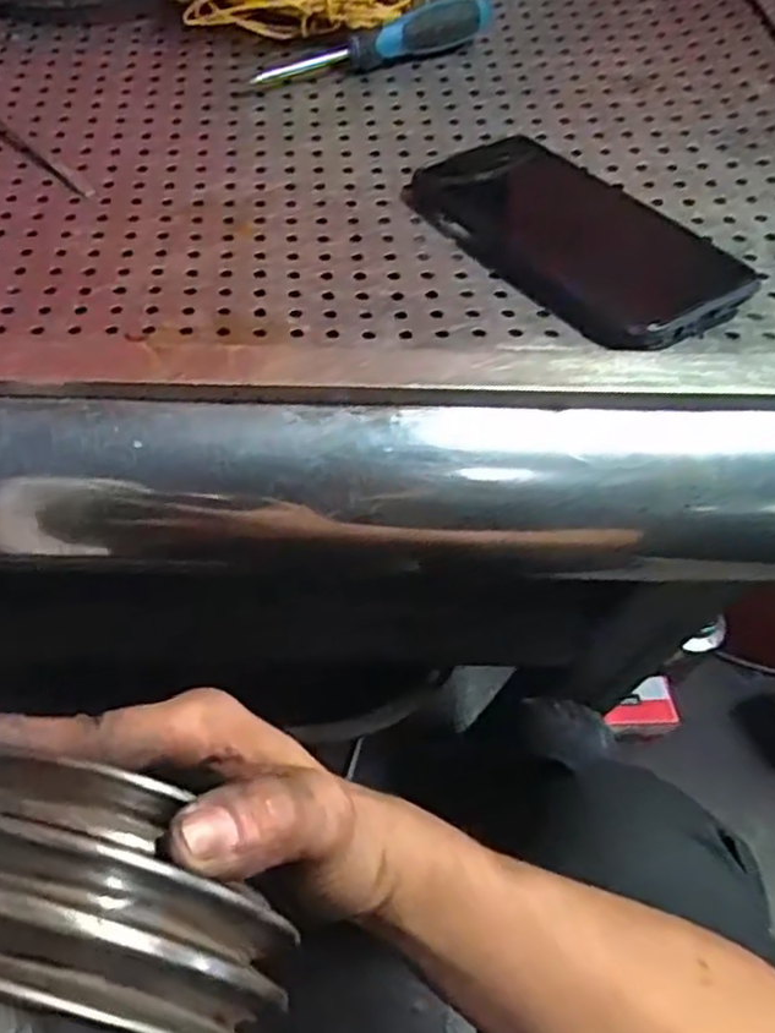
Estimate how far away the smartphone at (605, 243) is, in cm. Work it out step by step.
Edges: (431, 164), (712, 326)
True size parallel to the image plane: about 16.2 cm
Apparent size = sqrt((712 - 431)^2 + (326 - 164)^2) = 324 px
Focal length: about 810 px
Depth = focal length * true size / apparent size = 810 * 16.2 / 324 = 40.5 cm
